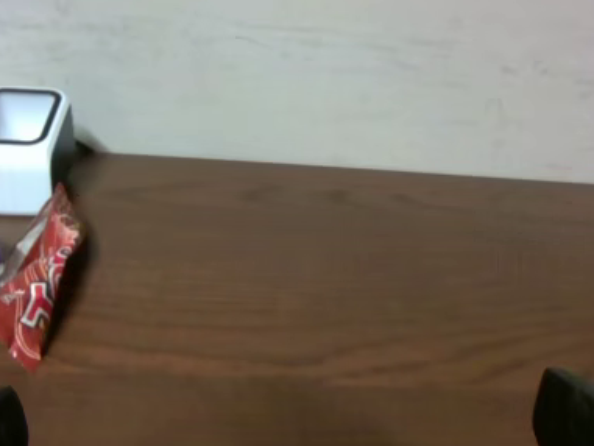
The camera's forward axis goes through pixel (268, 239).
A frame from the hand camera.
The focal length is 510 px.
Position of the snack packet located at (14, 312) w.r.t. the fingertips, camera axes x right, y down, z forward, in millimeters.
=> (-159, 11, 222)
